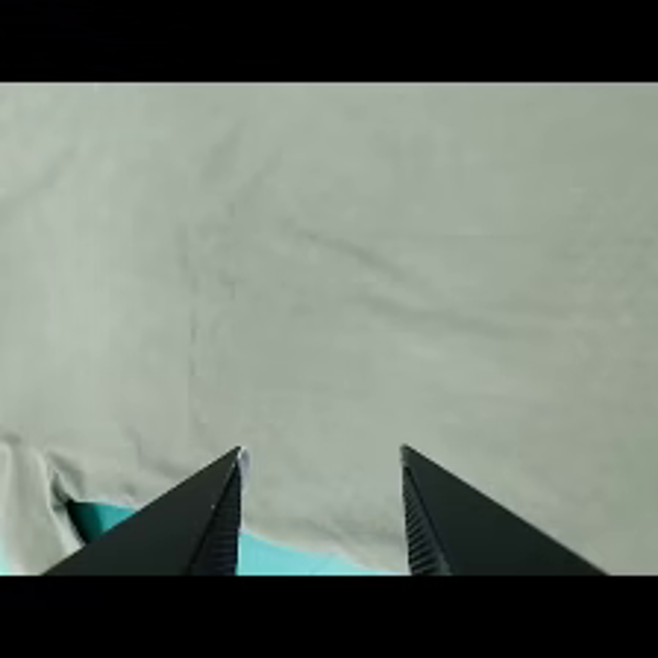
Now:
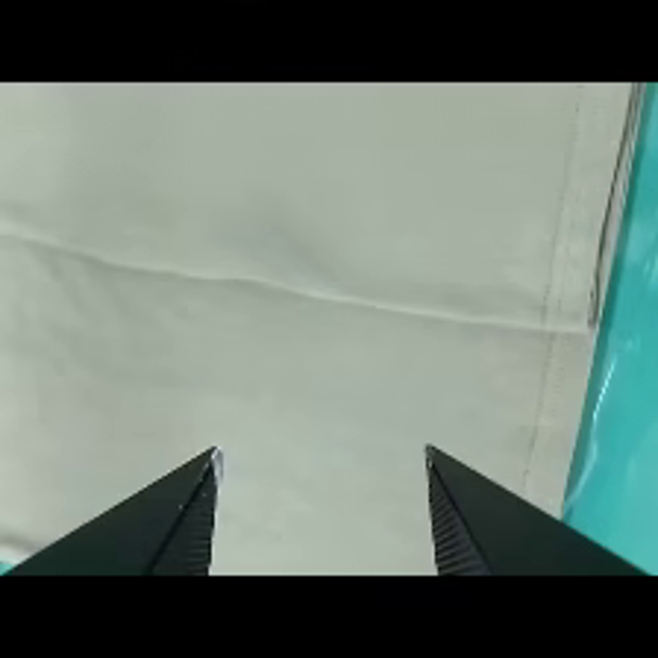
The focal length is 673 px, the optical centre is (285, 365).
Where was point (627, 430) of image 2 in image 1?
out of view
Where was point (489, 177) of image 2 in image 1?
out of view
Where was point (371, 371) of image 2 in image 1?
[529, 322]
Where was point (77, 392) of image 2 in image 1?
[195, 331]
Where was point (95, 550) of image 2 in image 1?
on the gripper
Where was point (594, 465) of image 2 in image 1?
out of view
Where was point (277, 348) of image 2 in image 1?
[421, 291]
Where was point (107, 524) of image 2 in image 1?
on the gripper
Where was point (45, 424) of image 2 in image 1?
[156, 363]
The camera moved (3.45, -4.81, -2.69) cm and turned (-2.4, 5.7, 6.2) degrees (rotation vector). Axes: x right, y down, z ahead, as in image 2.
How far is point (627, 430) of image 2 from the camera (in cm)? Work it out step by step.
In image 1: out of view, so can't triangulate
Estimated depth ≈ 31.5 cm
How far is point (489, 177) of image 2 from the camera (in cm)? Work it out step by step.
In image 1: out of view, so can't triangulate
Estimated depth ≈ 31.0 cm
